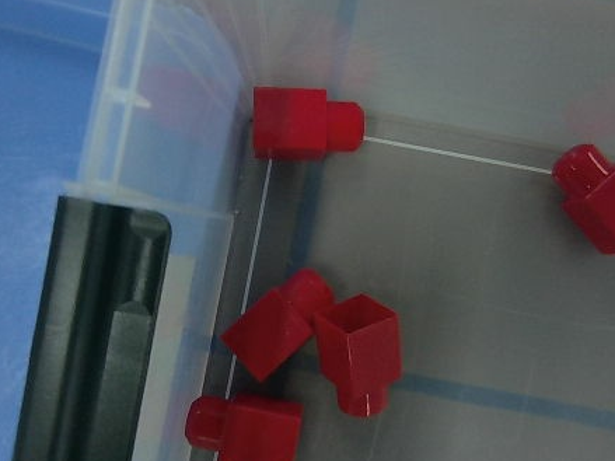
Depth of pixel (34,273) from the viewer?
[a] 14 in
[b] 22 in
a
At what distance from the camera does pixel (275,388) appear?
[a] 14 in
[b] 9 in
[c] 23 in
a
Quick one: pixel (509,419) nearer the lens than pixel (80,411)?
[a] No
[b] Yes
a
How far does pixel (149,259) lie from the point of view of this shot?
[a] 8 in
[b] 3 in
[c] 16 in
a
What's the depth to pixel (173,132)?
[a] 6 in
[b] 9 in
b
